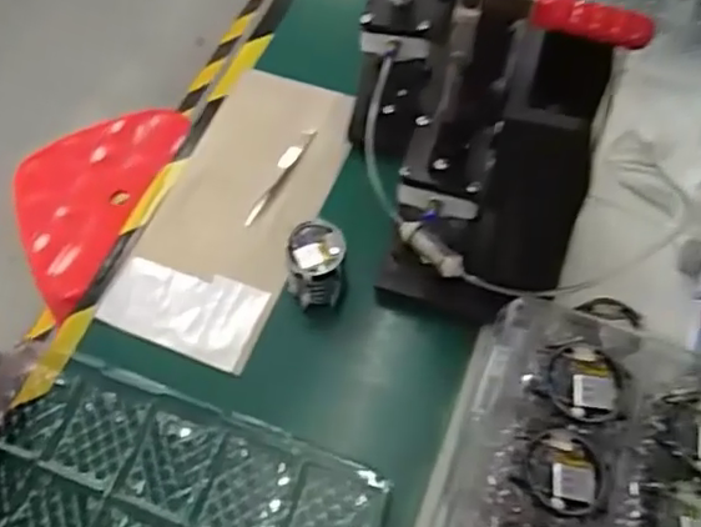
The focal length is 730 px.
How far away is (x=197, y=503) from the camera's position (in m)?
0.511

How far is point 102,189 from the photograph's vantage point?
0.985 m

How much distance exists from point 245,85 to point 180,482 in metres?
0.352

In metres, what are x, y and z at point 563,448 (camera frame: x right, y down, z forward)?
(0.116, 0.101, 0.414)

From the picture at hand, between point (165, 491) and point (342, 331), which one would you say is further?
point (342, 331)

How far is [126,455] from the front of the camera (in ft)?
1.723

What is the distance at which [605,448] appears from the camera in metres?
0.413

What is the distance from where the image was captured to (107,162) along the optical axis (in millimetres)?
996

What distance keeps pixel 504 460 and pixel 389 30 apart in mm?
324

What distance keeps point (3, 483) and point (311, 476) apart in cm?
21.6

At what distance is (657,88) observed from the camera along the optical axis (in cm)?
63.1

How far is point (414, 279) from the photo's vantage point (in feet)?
1.822

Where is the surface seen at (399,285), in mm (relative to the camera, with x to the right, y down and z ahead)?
(37, 16, 558)

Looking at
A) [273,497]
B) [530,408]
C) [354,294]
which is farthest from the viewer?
[354,294]

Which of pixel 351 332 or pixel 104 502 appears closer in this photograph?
pixel 104 502

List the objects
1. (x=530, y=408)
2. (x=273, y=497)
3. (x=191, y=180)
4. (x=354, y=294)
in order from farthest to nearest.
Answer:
(x=191, y=180)
(x=354, y=294)
(x=273, y=497)
(x=530, y=408)

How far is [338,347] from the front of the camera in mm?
576

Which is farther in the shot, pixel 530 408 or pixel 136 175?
pixel 136 175

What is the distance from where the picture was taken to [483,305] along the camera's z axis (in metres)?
0.539

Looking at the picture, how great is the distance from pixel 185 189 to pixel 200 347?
14.5 centimetres

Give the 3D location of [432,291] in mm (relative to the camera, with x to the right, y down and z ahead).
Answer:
(61, 20, 551)

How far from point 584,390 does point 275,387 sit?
0.820ft

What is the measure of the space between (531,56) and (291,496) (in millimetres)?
323
